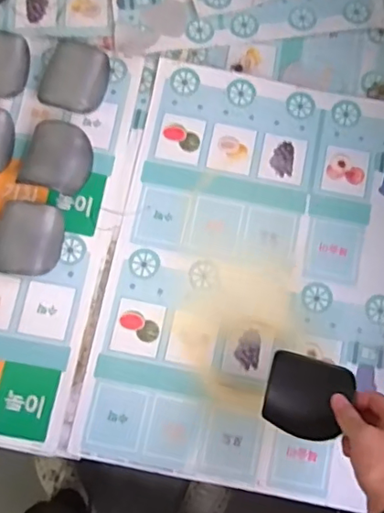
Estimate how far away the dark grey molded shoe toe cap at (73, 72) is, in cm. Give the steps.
Edge pixels: (85, 43), (66, 110)
Real size: about 9.3 cm
Size in pixels = sqrt((85 - 66)^2 + (110 - 43)^2) = 70 px
Focal length: about 560 px
Distance from the camera = focal length * real size / size in pixels = 560 * 9.3 / 70 = 74.4 cm
